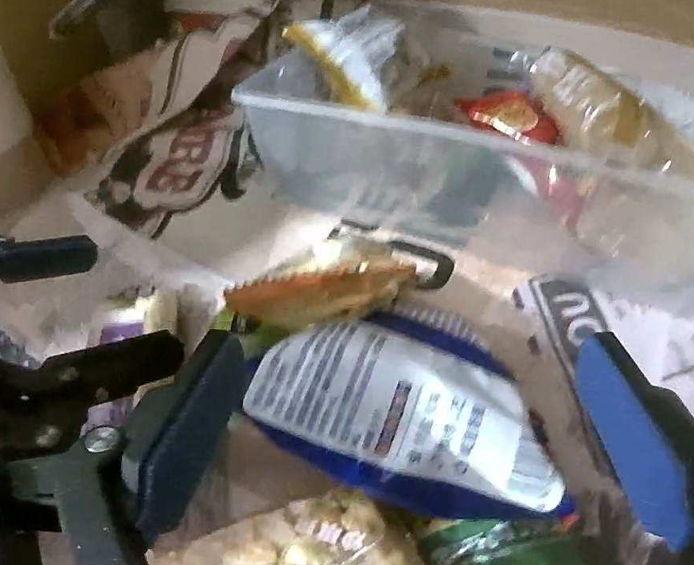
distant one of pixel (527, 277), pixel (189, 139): pixel (189, 139)
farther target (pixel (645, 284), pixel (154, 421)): pixel (645, 284)
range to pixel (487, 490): 11.7cm
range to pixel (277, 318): 14.5cm
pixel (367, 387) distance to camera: 13.4cm
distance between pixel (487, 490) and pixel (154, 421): 8.4cm
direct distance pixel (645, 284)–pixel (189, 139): 30.7cm
